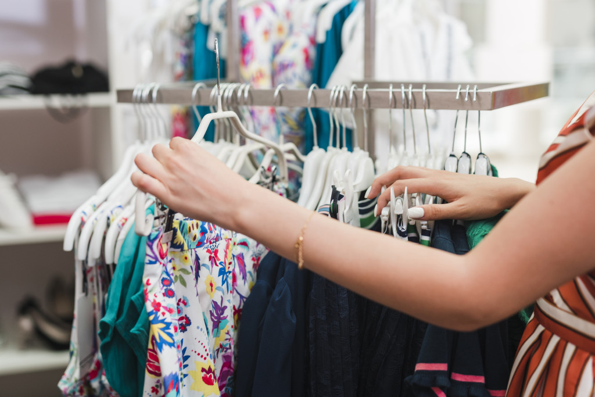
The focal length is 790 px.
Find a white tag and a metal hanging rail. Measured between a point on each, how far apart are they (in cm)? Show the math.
White tag: at (85, 331), depth ≈ 124.6 cm
Metal hanging rail: at (373, 96), depth ≈ 118.2 cm
Offset in the image plane ≈ 57.4 cm
Depth offset = 124.6 − 118.2 = 6.4 cm
Distance = √(offset in the image plane² + depth offset²) = √(57.4² + 6.4²) = 57.8 cm
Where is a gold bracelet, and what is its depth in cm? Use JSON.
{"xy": [301, 243], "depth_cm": 91.1}
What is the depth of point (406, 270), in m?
0.877
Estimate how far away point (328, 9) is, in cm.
179.8
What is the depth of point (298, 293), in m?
1.127
